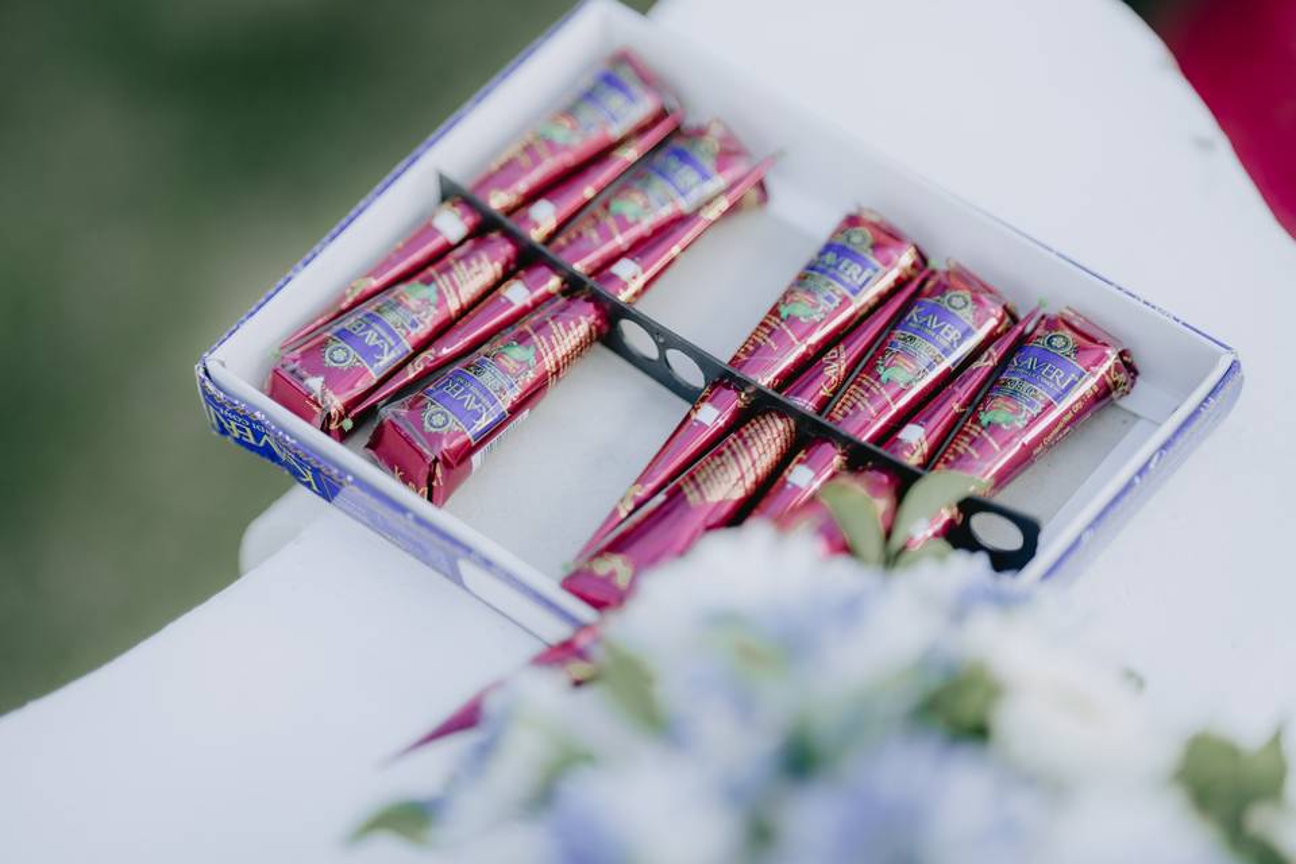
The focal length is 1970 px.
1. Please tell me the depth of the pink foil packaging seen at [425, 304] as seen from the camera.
55.6cm
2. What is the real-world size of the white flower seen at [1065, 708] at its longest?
4.6cm
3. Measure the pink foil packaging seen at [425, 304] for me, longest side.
13.5cm
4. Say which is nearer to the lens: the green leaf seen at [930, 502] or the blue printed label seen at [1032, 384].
the green leaf
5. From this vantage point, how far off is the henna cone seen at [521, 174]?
58.8cm
